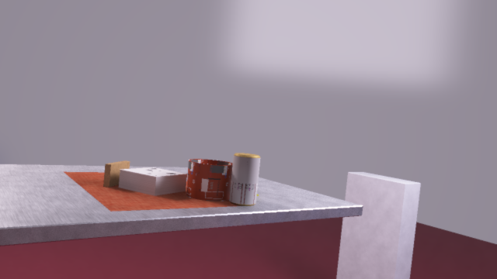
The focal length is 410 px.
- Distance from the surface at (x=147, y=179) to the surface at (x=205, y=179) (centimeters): 14
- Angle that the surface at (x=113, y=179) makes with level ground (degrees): 90
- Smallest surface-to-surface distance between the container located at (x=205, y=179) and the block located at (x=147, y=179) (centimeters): 2
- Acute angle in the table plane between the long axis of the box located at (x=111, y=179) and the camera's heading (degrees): 9
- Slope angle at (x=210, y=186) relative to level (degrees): 88
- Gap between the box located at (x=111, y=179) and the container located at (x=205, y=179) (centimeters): 19
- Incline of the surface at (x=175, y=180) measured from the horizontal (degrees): 90
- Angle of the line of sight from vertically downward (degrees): 88
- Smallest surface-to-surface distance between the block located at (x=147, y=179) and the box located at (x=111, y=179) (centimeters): 2
